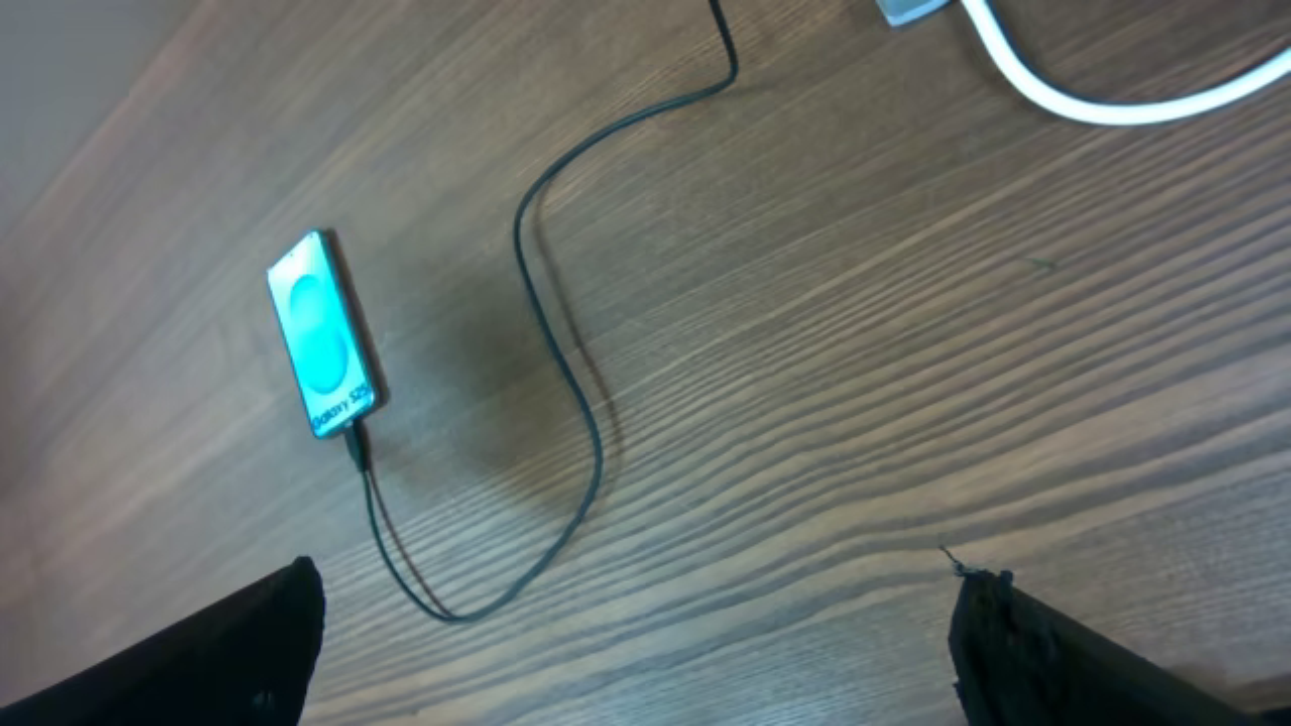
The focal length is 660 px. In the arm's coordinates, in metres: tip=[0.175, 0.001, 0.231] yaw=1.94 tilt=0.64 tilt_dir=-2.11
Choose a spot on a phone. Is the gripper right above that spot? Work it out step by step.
Phone: at (325, 339)
Spot straight below the gripper: (850, 462)
Error right in the image ≈ -0.366 m
Error up in the image ≈ 0.073 m
Image right, in the arm's axes = (cos(yaw), sin(yaw)) = (cos(1.94), sin(1.94)) = (-0.361, 0.933)
Image up, in the arm's axes = (-sin(yaw), cos(yaw)) = (-0.933, -0.361)
Move = error right · image right + error up · image up = -0.366 · (-0.361, 0.933) + 0.073 · (-0.933, -0.361) = (0.064, -0.368) m
Goal = tip + move = (0.175, 0.001) + (0.064, -0.368) = (0.239, -0.367) m
Length of the move = √(0.064² + (-0.368)²) = 0.374 m
Lined up (within 0.02 m)? 0.374 ≥ 0.02, so no
